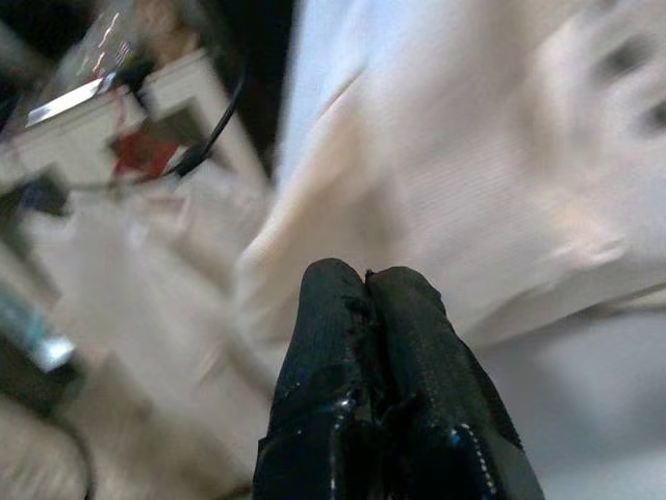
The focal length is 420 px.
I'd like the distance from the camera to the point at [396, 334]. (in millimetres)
69
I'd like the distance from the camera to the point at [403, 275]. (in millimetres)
84
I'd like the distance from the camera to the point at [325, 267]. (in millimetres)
89
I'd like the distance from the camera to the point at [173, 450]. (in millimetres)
856
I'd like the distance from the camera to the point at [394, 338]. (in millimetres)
69
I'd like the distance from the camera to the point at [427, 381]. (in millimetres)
60
